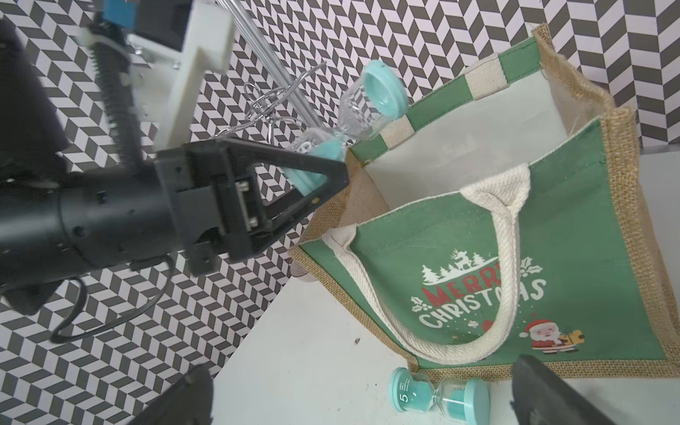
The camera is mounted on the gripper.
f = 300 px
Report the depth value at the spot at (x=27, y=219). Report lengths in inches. approx. 5.9 inches
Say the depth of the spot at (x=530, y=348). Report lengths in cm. approx. 28.1 centimetres
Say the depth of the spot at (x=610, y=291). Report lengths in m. approx. 0.219 metres
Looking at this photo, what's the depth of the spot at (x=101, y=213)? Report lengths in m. approx. 0.156 metres
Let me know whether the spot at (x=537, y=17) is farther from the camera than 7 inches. yes
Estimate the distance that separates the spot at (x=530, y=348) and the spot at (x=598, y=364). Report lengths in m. approx. 0.058 metres
